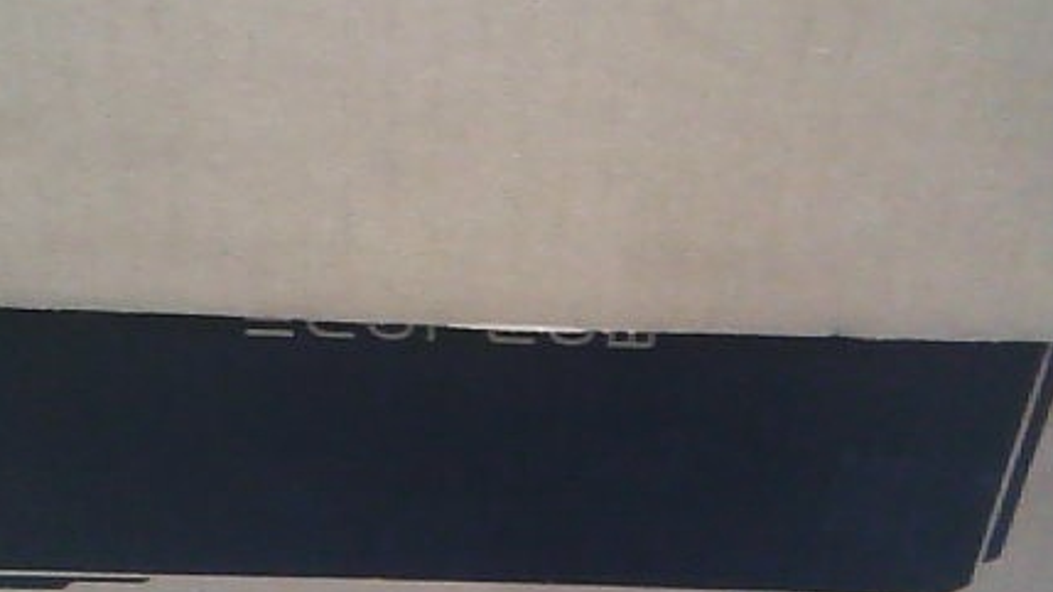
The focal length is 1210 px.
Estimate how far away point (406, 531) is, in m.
0.272
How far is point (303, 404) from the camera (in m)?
0.254
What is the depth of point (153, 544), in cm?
27.1
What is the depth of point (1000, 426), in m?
0.259
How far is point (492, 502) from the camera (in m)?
0.267
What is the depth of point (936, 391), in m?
0.254
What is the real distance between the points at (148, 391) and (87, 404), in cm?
1.4
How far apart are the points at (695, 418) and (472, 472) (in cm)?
5.0
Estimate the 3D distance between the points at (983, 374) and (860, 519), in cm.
4.3
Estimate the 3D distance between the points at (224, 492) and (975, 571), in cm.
17.2
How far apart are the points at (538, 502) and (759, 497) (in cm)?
4.9
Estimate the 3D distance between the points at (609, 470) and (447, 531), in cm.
4.0
